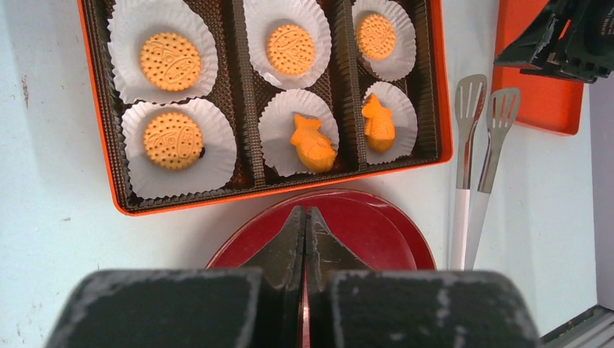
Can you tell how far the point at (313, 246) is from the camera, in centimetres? 9.4 centimetres
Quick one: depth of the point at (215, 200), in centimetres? 24.3 centimetres
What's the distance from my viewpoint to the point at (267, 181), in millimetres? 274 millimetres
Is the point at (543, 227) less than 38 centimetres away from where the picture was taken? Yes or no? No
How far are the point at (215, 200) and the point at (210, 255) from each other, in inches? 3.1 inches
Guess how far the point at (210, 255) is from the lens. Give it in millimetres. 295 millimetres
